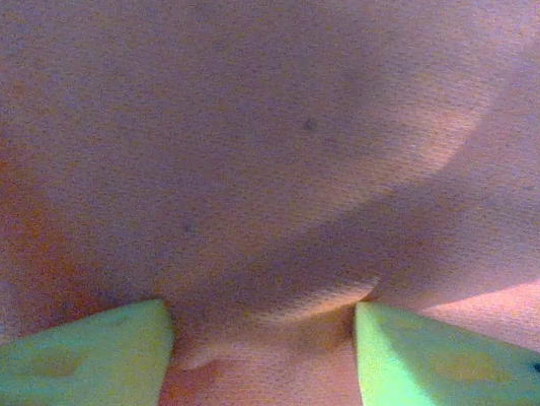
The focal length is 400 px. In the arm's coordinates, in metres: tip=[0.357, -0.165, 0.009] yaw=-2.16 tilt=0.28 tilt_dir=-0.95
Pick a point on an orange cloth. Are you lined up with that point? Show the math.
Orange cloth: at (262, 138)
Going straight down, the gripper lands at: (257, 321)
Offset right in the picture: about 0.001 m
Offset up in the picture: about 0.043 m
Picture right, in the arm's axes = (cos(yaw), sin(yaw)) = (cos(-2.16), sin(-2.16)) = (-0.556, -0.831)
Picture up, in the arm's axes = (-sin(yaw), cos(yaw)) = (0.831, -0.556)
Move = offset right * picture right + offset up * picture up = 0.001 * (-0.556, -0.831) + 0.043 * (0.831, -0.556) = (0.035, -0.025) m
Target = tip + move = (0.357, -0.165) + (0.035, -0.025) = (0.392, -0.190) m
Length of the move = sqrt(0.035^2 + (-0.025)^2) = 0.043 m
Lined up (within 0.02 m)? 0.043 >= 0.02, so no
